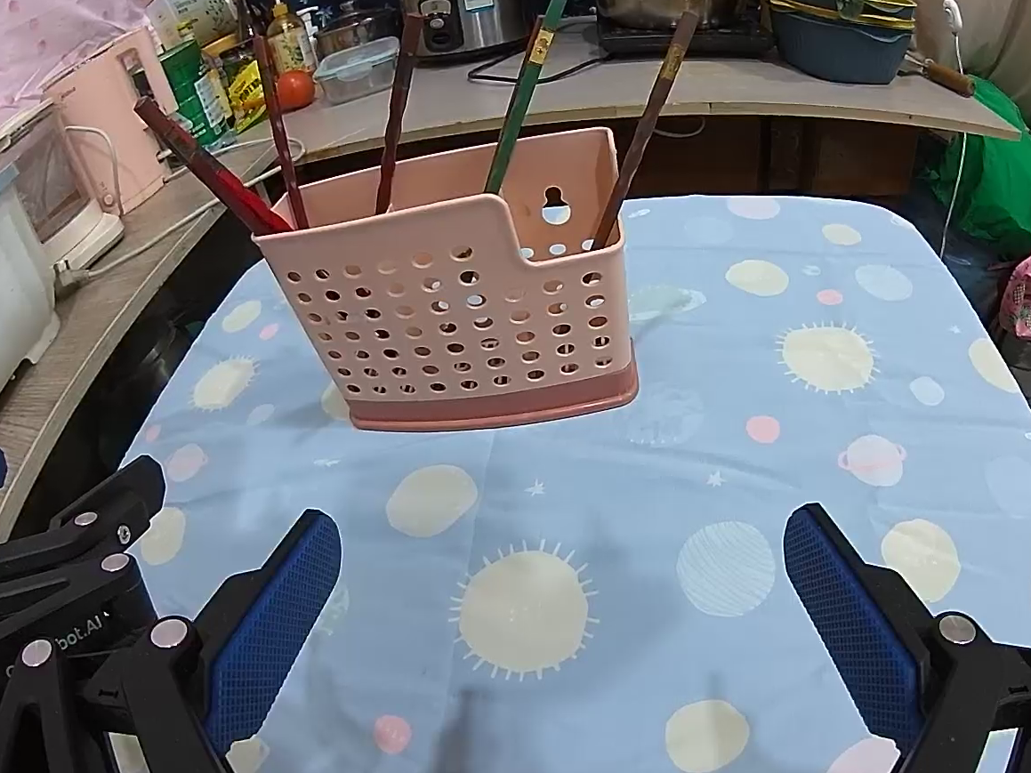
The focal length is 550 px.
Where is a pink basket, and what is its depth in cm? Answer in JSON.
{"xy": [458, 308], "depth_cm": 26.9}
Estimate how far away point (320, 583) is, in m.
0.100
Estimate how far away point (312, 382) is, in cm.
37.7
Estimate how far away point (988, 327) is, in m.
0.913
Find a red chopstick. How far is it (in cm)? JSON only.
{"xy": [205, 167], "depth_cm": 20.2}
